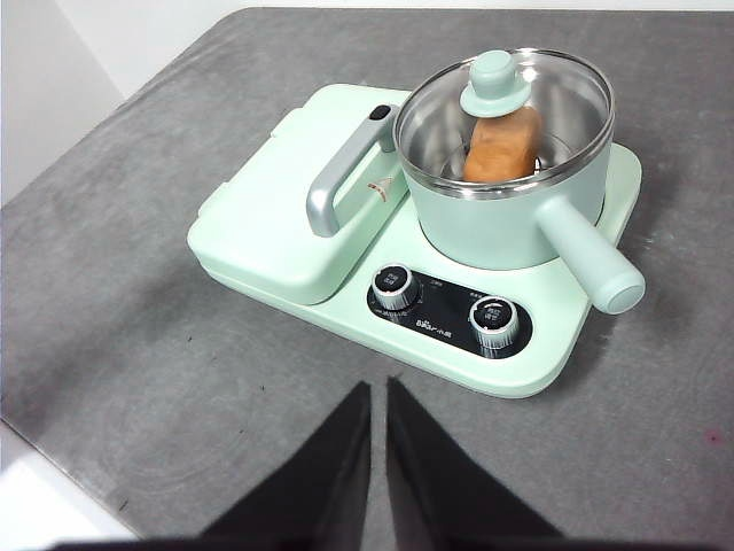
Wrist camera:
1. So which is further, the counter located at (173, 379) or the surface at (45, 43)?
the surface at (45, 43)
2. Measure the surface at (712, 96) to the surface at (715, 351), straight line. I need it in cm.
30.3 cm
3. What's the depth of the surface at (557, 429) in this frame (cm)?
37.5 cm
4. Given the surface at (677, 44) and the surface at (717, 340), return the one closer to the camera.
the surface at (717, 340)
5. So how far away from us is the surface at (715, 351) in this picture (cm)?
37.9 cm
